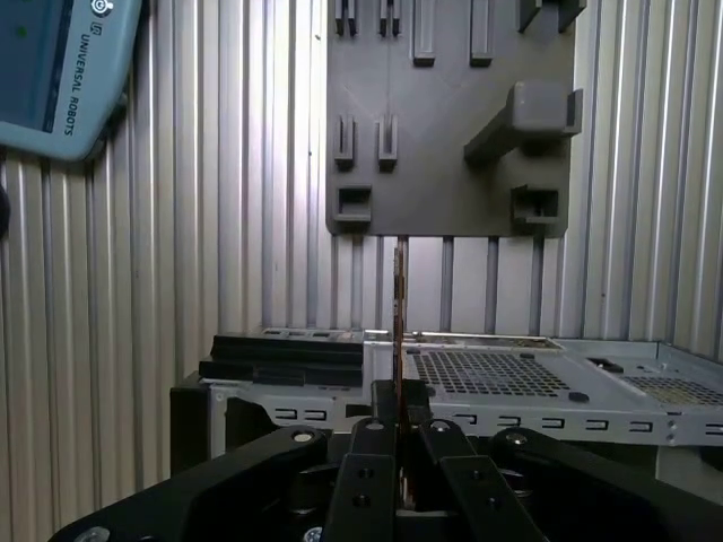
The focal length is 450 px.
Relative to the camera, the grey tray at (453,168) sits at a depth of 0.377 meters.
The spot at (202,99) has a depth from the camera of 0.384 meters.
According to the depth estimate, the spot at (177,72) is 0.383 meters from the camera.
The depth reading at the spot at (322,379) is 0.243 meters.
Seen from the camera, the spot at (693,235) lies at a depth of 0.381 meters.
